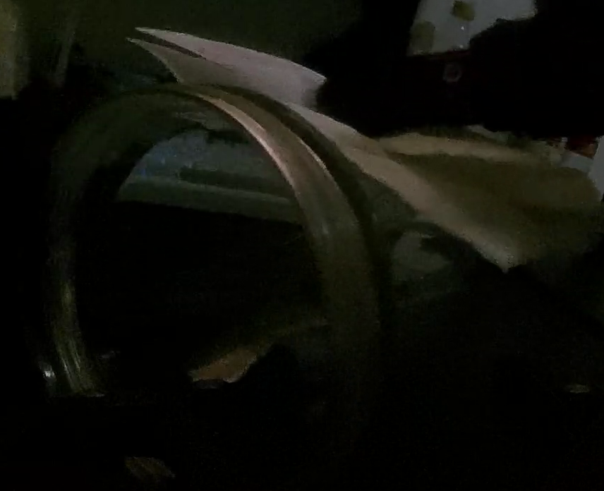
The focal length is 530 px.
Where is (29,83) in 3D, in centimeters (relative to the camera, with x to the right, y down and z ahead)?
(-24.5, -13.7, 40.4)

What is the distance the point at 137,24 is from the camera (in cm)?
51.7

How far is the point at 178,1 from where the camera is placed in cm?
52.0

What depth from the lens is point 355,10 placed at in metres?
0.578

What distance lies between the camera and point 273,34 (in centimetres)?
56.5

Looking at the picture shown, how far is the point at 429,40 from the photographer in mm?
629

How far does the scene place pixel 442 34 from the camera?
0.619 meters

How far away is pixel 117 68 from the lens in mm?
531

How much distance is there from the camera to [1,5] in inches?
13.74

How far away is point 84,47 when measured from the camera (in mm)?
510

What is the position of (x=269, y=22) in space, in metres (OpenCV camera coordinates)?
(-0.044, -0.249, 0.557)
